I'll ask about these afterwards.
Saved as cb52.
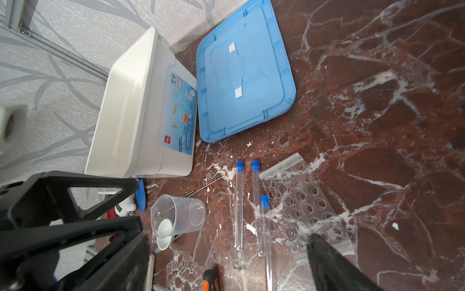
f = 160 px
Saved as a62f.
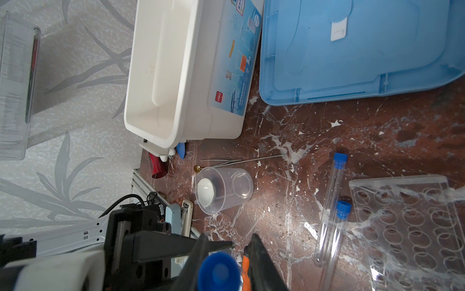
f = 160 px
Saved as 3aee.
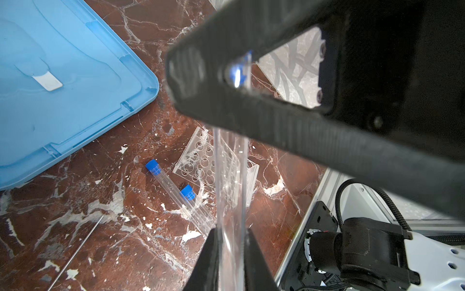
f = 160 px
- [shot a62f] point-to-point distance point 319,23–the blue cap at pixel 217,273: 0.335 m
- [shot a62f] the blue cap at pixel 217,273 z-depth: 0.062 m
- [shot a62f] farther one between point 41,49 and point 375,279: point 41,49
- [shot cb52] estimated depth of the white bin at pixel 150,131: 0.333 m
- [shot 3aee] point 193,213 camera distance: 0.258 m
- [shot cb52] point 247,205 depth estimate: 0.328 m
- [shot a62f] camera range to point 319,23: 0.258 m
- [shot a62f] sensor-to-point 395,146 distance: 0.200 m
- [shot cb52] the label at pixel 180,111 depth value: 0.411 m
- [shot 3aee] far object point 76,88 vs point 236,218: point 76,88
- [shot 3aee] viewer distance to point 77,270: 0.182 m
